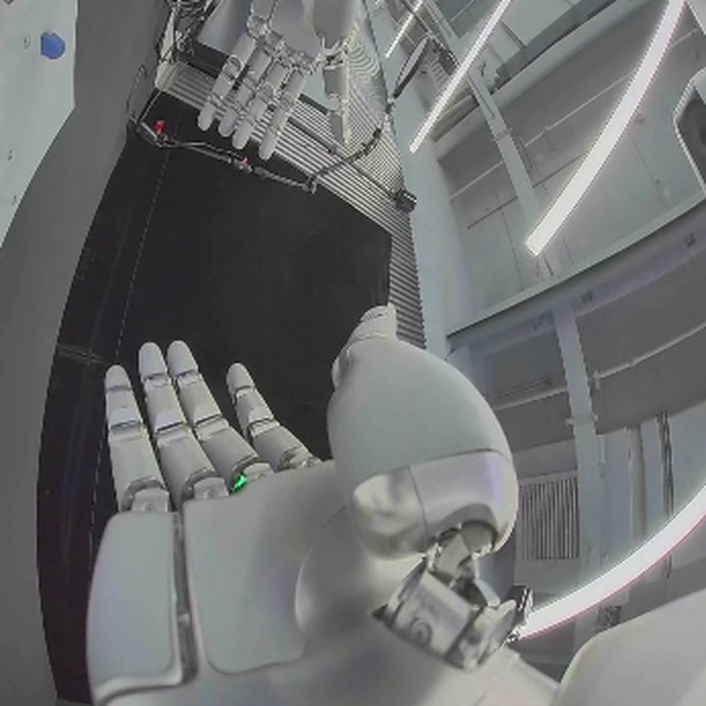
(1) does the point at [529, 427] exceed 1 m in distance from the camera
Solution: Yep.
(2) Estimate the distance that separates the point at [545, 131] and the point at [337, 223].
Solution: Approximately 2.64 m.
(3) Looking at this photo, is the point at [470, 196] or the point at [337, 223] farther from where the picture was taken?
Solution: The point at [470, 196].
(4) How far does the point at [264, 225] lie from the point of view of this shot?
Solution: Approximately 0.99 m.
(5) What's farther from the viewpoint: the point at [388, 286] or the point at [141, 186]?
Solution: The point at [388, 286].
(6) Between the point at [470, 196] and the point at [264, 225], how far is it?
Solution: Approximately 2.83 m.
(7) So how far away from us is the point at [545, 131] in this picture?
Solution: Approximately 2.11 m.
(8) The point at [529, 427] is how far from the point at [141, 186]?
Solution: Approximately 2.91 m.
